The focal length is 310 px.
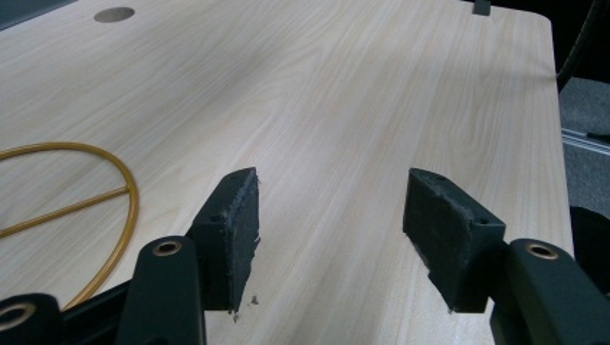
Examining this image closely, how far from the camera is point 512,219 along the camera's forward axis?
0.670 feet

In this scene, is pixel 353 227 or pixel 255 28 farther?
pixel 255 28

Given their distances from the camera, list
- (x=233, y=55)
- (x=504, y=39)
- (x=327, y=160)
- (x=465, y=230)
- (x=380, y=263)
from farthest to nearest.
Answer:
(x=504, y=39) → (x=233, y=55) → (x=327, y=160) → (x=380, y=263) → (x=465, y=230)

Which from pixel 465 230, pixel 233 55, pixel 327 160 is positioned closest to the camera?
pixel 465 230

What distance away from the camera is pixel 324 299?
0.169 m

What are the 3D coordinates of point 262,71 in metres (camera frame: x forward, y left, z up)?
(0.317, 0.043, 0.104)

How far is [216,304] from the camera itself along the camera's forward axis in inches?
3.01

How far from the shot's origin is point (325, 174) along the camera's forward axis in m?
0.228

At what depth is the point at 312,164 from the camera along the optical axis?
0.769 ft

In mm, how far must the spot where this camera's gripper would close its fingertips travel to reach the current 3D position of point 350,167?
122

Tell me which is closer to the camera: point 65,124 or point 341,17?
point 65,124

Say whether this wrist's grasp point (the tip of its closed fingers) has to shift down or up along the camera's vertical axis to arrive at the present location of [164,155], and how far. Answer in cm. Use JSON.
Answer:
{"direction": "up", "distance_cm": 2.0}

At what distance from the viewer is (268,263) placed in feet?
0.598

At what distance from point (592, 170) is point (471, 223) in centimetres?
154.4

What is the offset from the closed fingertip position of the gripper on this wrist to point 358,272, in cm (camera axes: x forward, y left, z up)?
(6.6, -2.1, -5.0)

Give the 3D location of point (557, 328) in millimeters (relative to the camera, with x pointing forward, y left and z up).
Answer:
(49, -40, -25)

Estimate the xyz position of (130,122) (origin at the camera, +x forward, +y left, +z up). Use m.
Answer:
(0.262, 0.148, 0.042)

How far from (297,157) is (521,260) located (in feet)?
0.606

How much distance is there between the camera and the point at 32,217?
0.200 m

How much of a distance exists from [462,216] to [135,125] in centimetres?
26.3

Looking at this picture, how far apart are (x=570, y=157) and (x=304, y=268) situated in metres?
1.498

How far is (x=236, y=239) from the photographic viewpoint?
0.077 m

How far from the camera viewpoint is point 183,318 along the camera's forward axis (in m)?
0.051

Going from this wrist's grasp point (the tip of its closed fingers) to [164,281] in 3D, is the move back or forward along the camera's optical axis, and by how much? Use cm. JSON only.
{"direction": "back", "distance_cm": 5.5}

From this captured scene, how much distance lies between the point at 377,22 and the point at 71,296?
40.8 centimetres

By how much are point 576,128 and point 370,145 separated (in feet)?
5.285

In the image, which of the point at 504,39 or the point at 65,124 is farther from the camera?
the point at 504,39
